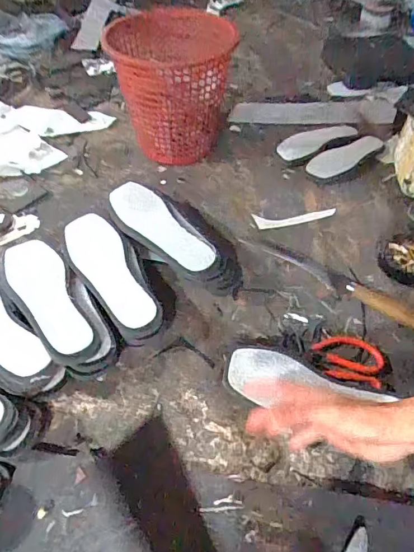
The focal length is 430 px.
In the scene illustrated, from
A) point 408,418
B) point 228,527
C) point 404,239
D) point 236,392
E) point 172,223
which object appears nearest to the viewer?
point 408,418

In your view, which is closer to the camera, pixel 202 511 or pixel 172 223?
pixel 202 511

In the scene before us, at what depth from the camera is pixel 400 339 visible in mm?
644

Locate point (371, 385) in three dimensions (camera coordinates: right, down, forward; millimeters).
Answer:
(223, 149, 584)

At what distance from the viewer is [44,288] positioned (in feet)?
2.181

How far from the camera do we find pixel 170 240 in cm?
65.5

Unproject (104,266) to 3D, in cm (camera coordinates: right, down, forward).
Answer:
(-17.0, -1.6, 71.2)

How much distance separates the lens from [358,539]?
46.5cm

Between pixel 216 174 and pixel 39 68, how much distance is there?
743 mm

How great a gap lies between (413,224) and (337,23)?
3.041 feet

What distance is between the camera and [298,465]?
21.11 inches

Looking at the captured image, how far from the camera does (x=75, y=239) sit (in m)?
0.717

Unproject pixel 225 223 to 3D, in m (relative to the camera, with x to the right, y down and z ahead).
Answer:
(0.036, -0.099, 0.816)

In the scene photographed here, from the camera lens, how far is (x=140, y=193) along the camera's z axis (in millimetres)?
721

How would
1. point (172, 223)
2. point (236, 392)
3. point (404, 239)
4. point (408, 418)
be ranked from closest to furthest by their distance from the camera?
1. point (408, 418)
2. point (236, 392)
3. point (172, 223)
4. point (404, 239)

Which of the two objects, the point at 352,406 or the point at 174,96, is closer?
the point at 352,406

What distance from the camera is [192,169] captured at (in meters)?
0.932

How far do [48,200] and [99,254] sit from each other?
24.7 centimetres

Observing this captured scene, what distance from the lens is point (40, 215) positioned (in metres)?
0.839

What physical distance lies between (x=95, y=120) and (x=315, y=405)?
92.7 cm

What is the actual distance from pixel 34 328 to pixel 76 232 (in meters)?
0.202

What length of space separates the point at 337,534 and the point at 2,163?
0.930m

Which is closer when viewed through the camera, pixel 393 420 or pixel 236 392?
pixel 393 420
